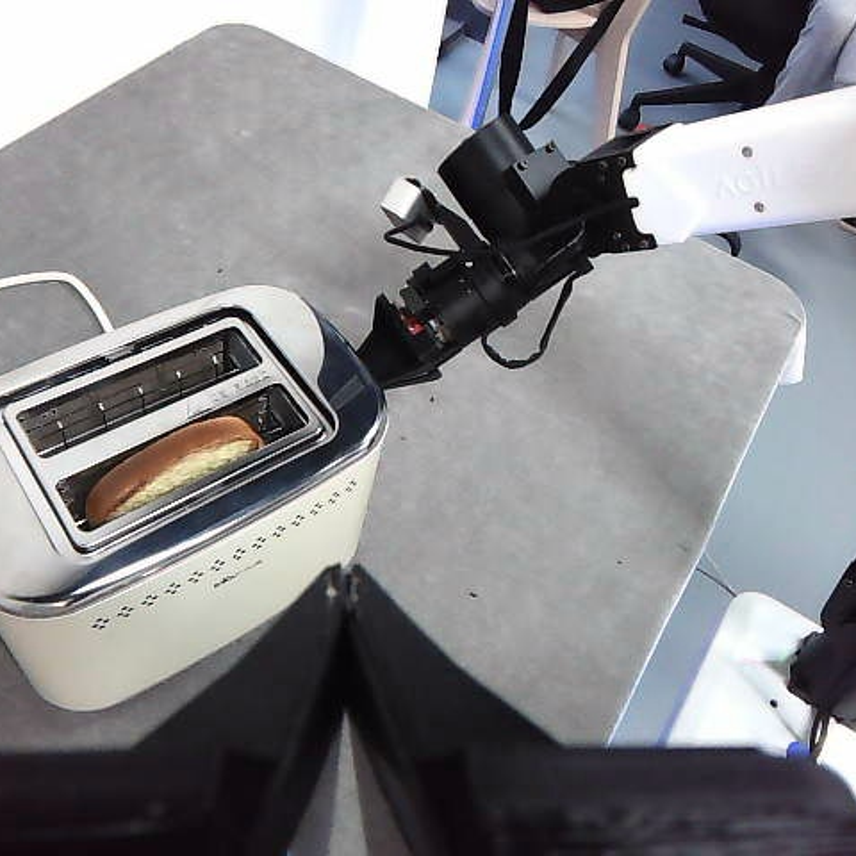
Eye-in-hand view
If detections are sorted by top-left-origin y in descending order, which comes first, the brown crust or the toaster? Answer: the toaster
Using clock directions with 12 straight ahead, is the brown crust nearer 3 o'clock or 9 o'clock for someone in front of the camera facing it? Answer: 3 o'clock
